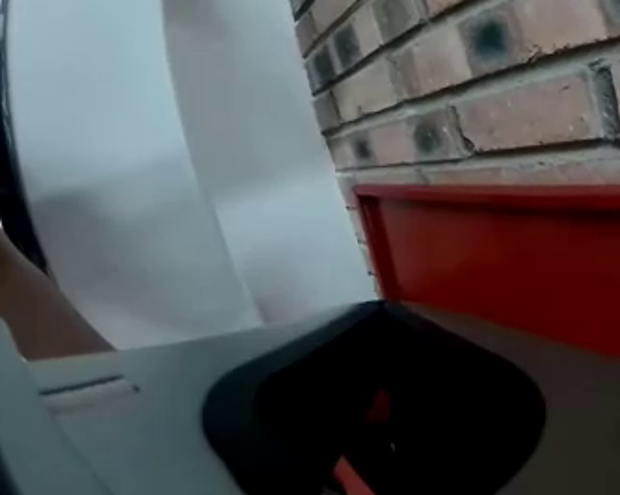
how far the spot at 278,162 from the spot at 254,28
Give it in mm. It's about 204 mm.
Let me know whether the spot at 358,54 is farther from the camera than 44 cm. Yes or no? No.
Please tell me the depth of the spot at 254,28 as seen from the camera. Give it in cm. The camera is 33.7 cm from the spot at 254,28.
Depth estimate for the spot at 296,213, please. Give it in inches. Roughly 16.6 in.
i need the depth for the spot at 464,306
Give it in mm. Approximately 293 mm.
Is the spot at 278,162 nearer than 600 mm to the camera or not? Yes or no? Yes.
